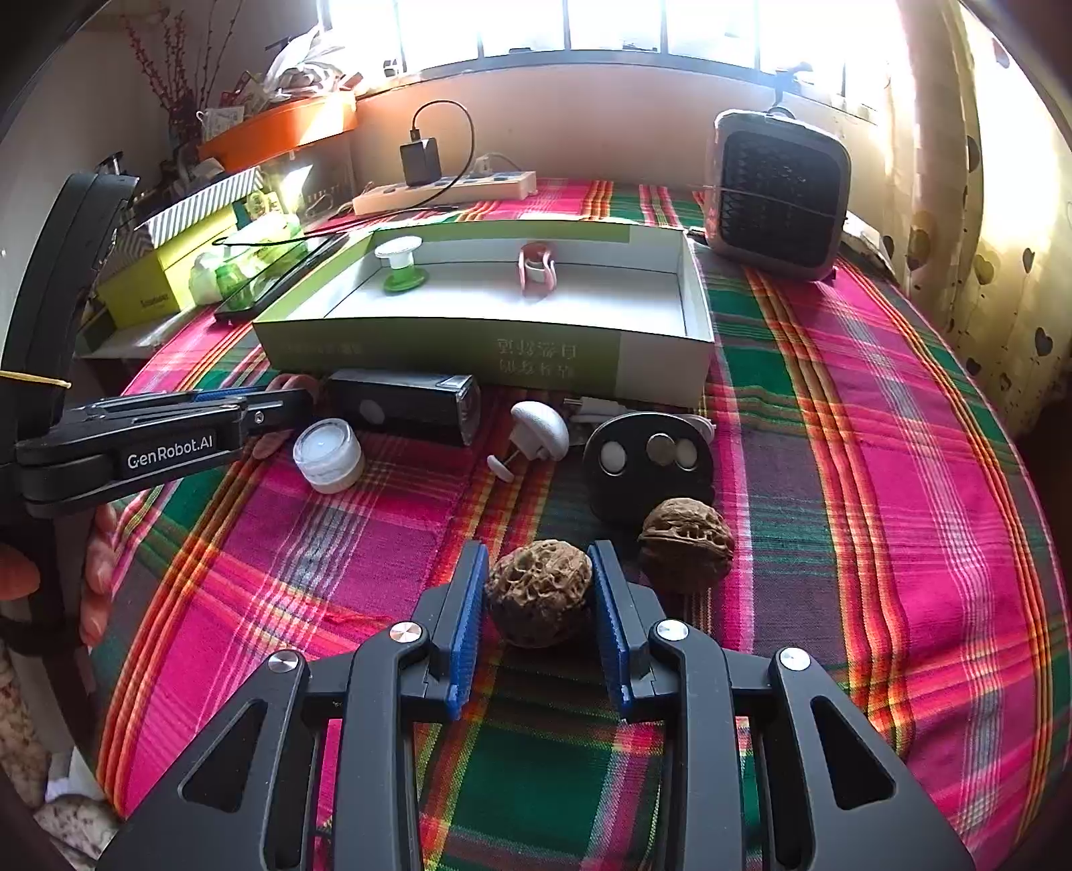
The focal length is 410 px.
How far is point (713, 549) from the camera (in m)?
0.104
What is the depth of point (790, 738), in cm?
4.6
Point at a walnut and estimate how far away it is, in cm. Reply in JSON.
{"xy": [537, 587], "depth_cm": 9.7}
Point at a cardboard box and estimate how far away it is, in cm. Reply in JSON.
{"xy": [630, 285], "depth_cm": 24.6}
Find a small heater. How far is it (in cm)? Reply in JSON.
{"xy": [776, 195], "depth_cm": 22.2}
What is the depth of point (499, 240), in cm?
27.0
